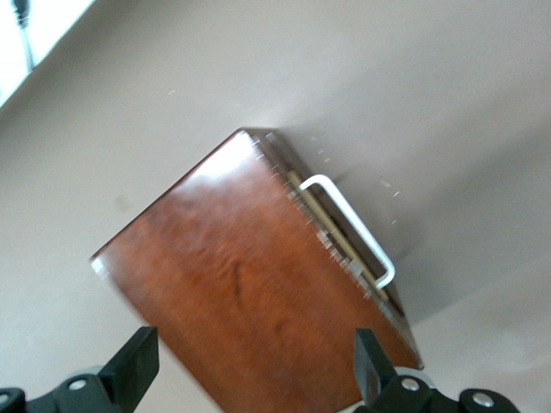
[request] From the jaws, how far left or right is the handle?
[reply] Roughly 0.070 m to the right.
[request] Still short of the handle after the jaws advance 0.11 m straight ahead?
[reply] yes
[request] In the image, to point at the handle, up or down for the end effector?
[reply] The gripper should go up.
